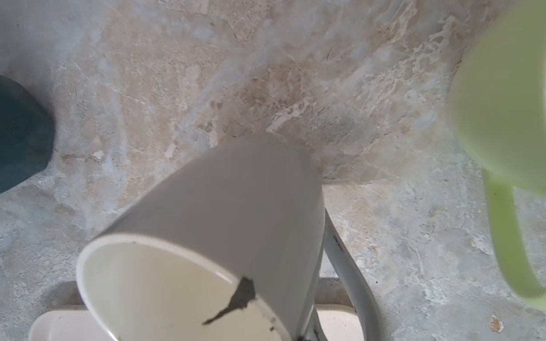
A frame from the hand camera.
Operator: Out of the spot at <114, 181> and the spot at <319, 127>, which one is the farther away?
Robot: the spot at <114, 181>
Operator: Out of the spot at <145, 329> and the spot at <414, 68>, which one is the farther away?
Robot: the spot at <414, 68>
Operator: Out of the spot at <34, 255> and the spot at <266, 264>, which one is the farther away?
Robot: the spot at <34, 255>
Operator: How far does the spot at <429, 315> lie from the point of view of this shot?
Robot: 184 mm
Operator: Report the point-to-point distance between the spot at <145, 329> and the spot at <114, 181>.
Robot: 130 mm
